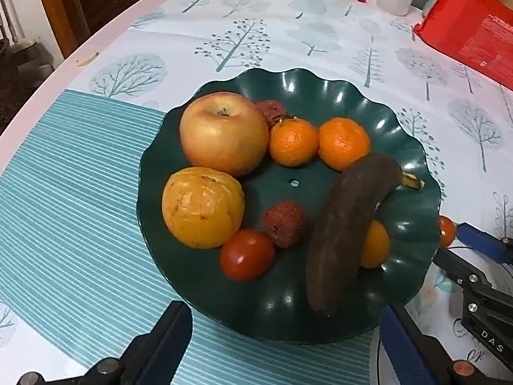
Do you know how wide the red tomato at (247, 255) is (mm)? 37 millimetres
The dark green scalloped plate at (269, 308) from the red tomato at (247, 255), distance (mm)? 37 millimetres
